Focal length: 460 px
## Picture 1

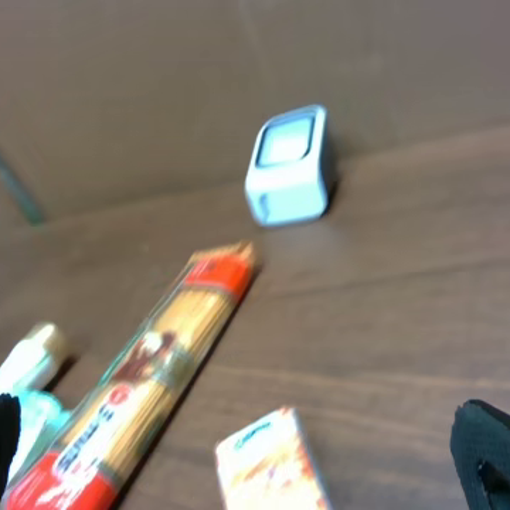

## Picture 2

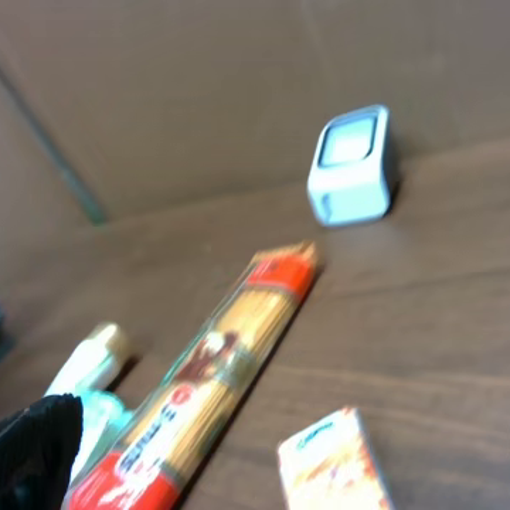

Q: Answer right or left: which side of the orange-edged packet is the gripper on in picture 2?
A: Right.
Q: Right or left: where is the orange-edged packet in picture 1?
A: Left.
